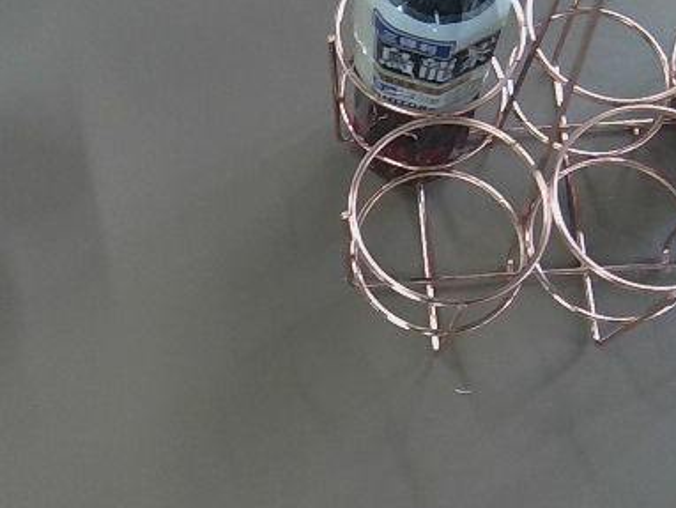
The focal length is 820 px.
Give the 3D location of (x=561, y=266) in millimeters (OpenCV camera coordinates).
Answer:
(126, 7, 461)

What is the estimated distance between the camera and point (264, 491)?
0.427 m

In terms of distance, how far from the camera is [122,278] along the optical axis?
1.526 feet

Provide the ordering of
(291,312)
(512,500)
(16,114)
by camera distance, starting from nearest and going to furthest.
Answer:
(512,500)
(291,312)
(16,114)

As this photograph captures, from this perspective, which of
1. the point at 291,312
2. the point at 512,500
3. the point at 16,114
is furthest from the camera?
the point at 16,114

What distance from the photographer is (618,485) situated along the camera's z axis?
422 millimetres

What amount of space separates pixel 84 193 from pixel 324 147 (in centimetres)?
14.1

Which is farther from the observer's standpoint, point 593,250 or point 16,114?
point 16,114

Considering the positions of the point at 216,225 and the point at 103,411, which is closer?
the point at 103,411

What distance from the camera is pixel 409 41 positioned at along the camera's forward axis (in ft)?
1.040

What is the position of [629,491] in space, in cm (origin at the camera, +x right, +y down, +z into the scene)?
(15.3, 12.4, 42.2)

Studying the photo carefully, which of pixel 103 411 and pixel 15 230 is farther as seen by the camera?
pixel 15 230

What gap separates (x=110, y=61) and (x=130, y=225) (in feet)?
0.348

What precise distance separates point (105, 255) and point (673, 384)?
322 mm

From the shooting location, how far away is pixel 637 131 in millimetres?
485

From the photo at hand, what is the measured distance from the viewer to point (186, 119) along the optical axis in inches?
19.46

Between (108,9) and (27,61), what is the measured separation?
5.8 centimetres

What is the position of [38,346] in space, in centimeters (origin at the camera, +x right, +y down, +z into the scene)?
(-16.5, 5.1, 45.4)

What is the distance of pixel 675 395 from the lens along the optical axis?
0.437m

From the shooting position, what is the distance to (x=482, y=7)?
308mm

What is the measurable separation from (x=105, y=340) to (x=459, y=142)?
22.0 centimetres

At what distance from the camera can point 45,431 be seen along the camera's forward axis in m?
0.440

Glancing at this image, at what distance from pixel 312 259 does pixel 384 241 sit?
42 millimetres
